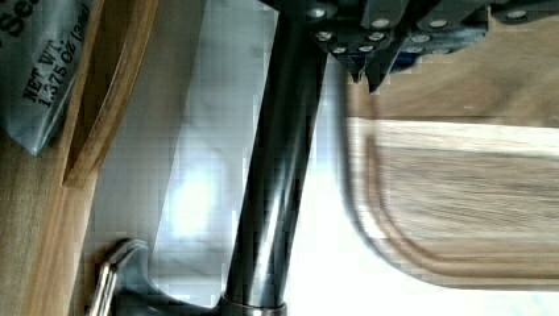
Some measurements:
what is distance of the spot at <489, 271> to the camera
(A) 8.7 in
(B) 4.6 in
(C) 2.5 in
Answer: A
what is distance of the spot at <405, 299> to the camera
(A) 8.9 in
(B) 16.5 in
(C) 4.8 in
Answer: A
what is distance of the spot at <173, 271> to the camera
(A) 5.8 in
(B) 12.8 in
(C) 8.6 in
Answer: C
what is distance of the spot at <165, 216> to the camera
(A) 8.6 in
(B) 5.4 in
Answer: A
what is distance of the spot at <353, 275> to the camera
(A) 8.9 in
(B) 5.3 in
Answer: A
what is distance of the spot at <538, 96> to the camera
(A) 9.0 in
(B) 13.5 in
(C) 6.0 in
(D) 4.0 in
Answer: A
